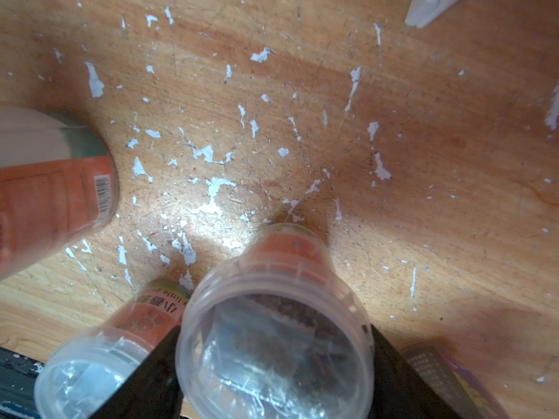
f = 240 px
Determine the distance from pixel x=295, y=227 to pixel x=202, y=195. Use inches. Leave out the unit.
2.5
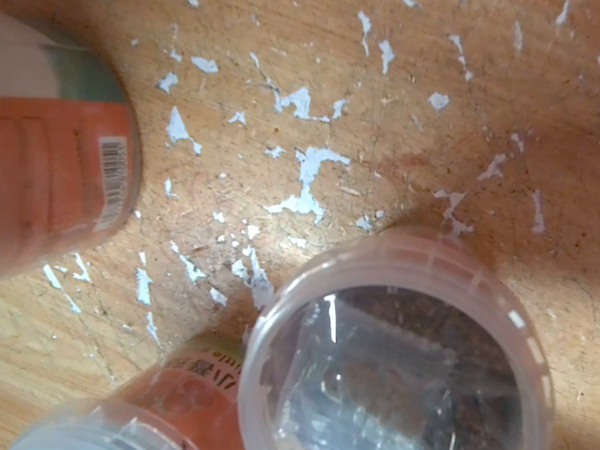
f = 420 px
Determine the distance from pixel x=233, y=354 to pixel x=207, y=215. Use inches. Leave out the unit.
2.0
